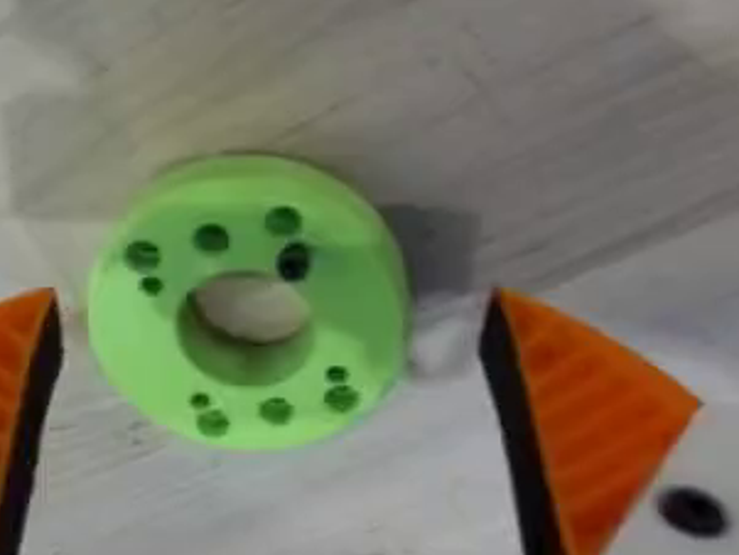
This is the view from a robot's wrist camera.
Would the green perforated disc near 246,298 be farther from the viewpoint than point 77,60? Yep.
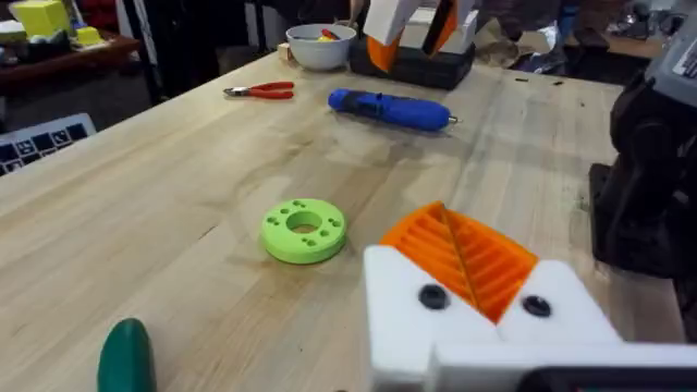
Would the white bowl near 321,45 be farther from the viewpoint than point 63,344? Yep.
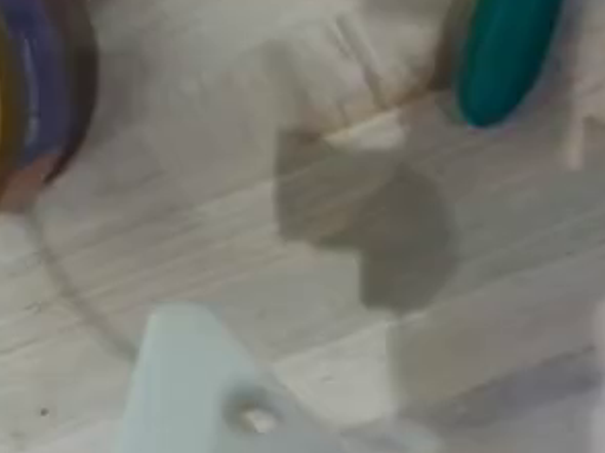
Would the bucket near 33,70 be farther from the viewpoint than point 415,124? Nope.
